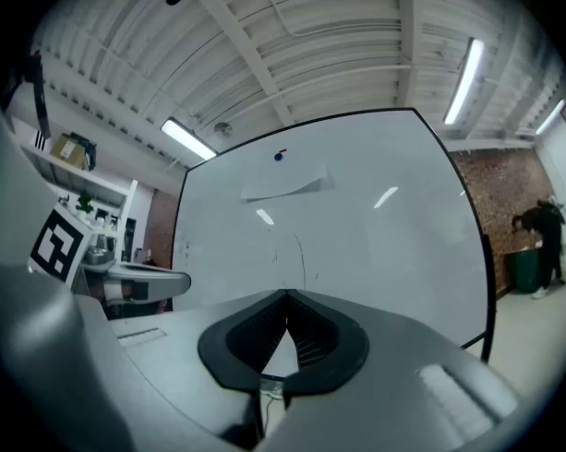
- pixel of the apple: not visible
- the magnet at column 279, row 157 depth from viewpoint (centimeters): 47.0
- distance from camera to point column 357, row 260 (centimeters): 30.9
- camera depth of point column 352, row 116 (centimeters): 41.3
